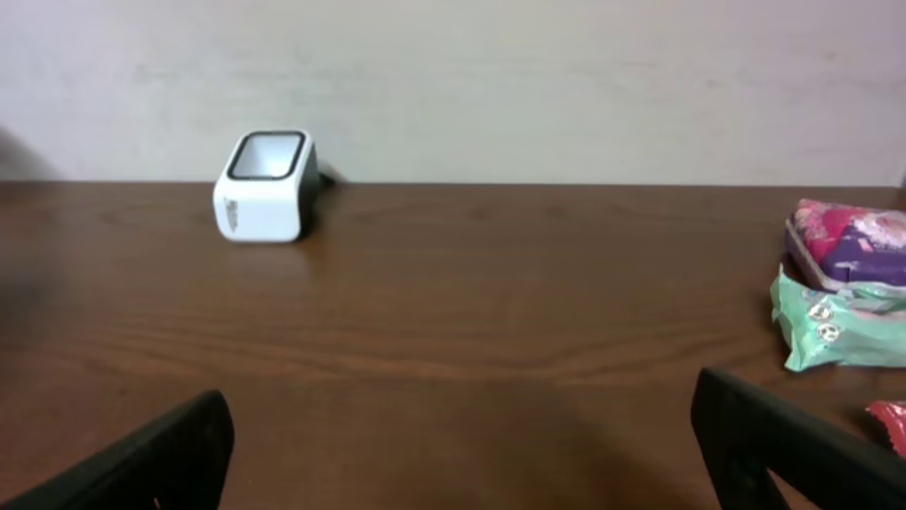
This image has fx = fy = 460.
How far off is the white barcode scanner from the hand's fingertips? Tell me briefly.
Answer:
419 mm from the fingertips.
